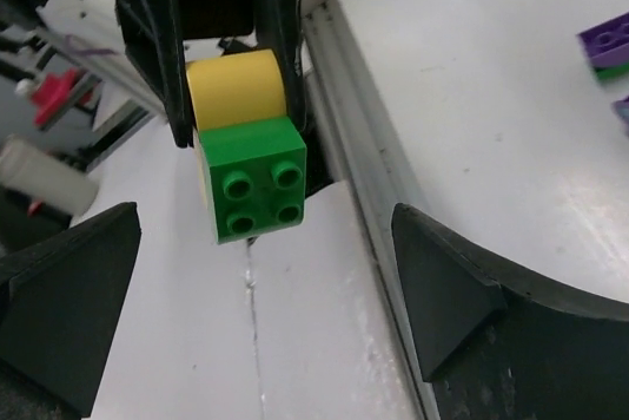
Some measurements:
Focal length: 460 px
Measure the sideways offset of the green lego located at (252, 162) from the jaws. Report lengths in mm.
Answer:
3 millimetres left
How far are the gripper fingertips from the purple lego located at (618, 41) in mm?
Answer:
353 millimetres
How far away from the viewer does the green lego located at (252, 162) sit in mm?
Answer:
141 millimetres
